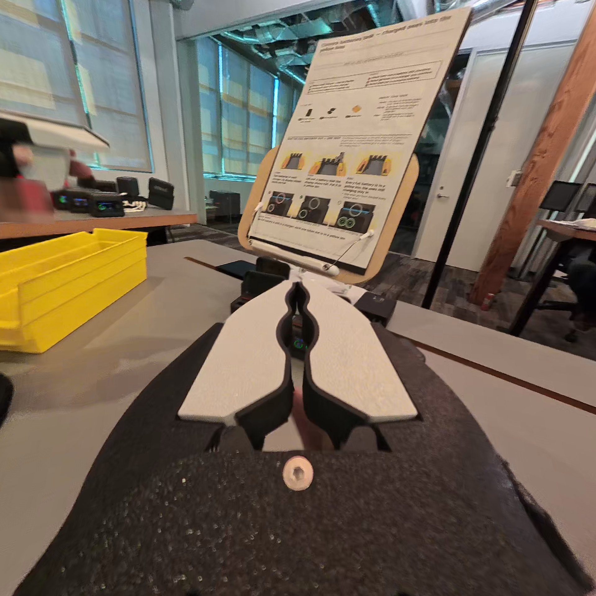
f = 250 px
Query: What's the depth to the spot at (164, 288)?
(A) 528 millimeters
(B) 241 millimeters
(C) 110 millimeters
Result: (A)
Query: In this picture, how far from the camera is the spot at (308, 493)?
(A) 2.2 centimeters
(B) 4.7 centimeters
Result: (B)
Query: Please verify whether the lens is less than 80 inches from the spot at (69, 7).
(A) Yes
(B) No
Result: (B)
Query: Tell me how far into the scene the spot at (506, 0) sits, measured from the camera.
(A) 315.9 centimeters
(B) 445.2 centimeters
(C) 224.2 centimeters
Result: (C)
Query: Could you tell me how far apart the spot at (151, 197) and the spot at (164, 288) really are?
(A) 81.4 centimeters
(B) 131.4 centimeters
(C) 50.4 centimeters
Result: (C)
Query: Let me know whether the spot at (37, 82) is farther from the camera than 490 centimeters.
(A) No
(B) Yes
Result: (A)
